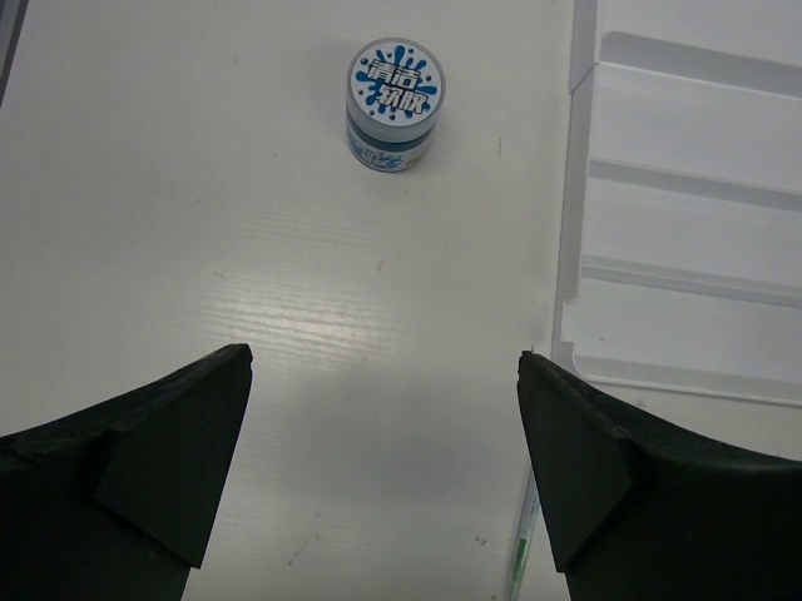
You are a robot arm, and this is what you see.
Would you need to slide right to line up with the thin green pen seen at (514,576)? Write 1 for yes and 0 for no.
1
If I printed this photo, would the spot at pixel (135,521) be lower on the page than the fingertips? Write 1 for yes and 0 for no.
1
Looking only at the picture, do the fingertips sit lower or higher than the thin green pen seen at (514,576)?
higher
